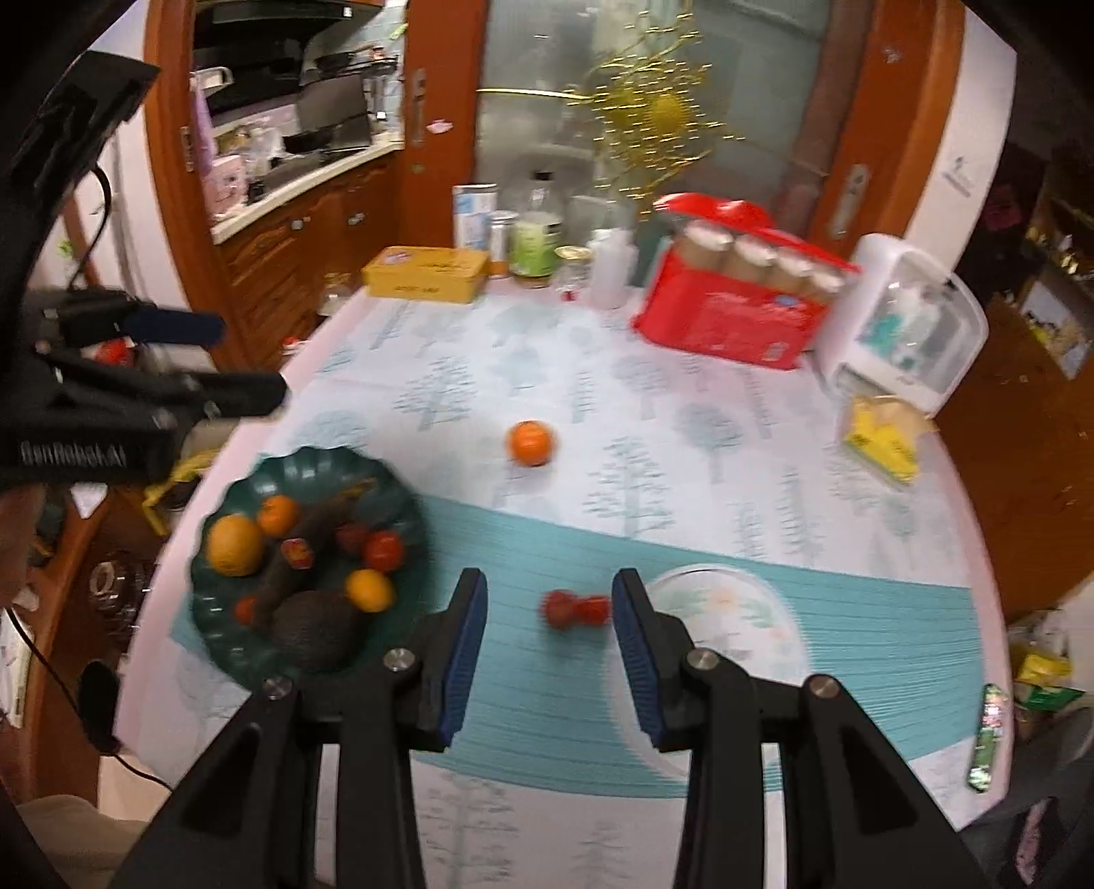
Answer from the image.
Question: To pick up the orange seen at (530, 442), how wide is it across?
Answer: 0.04 m.

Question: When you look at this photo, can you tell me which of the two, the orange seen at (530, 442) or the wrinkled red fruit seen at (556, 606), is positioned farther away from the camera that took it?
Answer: The orange.

